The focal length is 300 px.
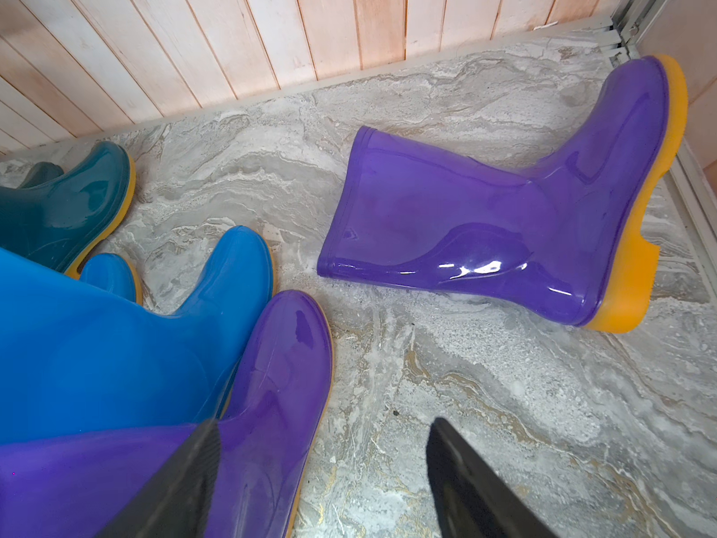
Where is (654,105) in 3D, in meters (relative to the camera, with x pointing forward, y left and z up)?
(0.273, -0.239, 0.125)

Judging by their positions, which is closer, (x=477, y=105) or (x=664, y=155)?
(x=664, y=155)

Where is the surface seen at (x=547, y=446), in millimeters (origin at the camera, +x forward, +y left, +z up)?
(280, -160, -142)

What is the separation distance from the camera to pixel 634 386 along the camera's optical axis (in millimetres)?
287

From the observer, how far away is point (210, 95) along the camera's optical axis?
47.2 centimetres

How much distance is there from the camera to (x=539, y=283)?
0.896ft

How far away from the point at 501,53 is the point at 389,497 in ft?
1.635

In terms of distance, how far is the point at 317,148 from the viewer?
0.406m

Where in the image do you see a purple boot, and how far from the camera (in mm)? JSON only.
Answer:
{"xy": [276, 381], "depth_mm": 267}

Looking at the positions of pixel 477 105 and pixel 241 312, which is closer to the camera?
pixel 241 312

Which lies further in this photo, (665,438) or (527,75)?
(527,75)

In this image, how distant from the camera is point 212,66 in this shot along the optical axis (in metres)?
0.432

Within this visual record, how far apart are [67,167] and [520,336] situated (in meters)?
0.710

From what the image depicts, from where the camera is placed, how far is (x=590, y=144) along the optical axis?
0.294 metres

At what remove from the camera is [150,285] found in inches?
14.75

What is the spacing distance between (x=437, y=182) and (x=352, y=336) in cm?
17.1

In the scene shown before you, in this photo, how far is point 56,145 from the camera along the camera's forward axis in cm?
49.5

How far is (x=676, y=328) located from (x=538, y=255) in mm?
140
